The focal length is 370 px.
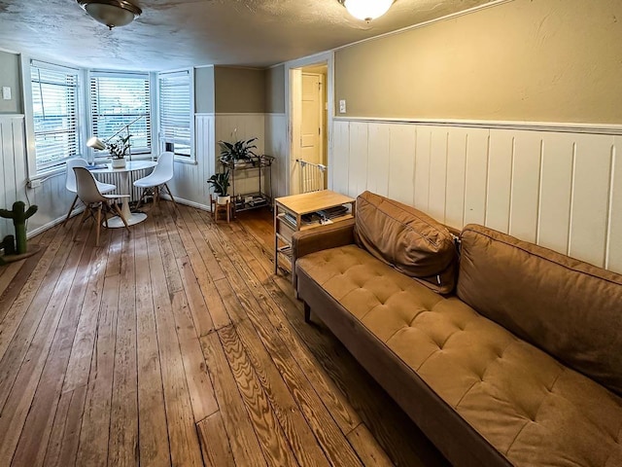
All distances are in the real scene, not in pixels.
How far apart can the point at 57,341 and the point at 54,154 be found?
3.47 metres

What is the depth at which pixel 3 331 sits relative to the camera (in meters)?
2.40

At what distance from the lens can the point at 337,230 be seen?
2.62 meters

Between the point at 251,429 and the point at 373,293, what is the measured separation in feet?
2.92

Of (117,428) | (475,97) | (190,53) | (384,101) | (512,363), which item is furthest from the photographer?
(190,53)

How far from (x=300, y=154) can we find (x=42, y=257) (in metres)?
3.09

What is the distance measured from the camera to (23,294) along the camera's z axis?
9.51 feet

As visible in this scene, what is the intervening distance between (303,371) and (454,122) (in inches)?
68.4

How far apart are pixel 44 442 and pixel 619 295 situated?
2437 mm

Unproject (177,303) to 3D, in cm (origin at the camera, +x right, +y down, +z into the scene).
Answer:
(-103, 54, 282)

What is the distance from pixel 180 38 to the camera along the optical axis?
3080 mm

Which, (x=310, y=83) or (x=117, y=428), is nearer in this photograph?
(x=117, y=428)

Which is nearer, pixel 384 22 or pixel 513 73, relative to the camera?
pixel 513 73

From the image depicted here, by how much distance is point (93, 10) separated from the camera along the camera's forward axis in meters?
2.06

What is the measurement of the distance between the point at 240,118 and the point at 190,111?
0.74 metres

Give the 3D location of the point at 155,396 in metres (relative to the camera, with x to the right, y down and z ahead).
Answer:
(-0.80, 0.84, 1.89)

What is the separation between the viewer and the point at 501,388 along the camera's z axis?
130 cm

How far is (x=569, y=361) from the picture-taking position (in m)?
1.45

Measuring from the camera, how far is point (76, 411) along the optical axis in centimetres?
179

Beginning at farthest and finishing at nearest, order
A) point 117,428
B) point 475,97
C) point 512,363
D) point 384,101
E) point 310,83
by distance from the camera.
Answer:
point 310,83 → point 384,101 → point 475,97 → point 117,428 → point 512,363

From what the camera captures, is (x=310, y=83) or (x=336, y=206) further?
(x=310, y=83)

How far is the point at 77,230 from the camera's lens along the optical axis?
4492 millimetres

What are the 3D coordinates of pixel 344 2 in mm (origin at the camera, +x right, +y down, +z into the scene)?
(184, -1264, 2002)
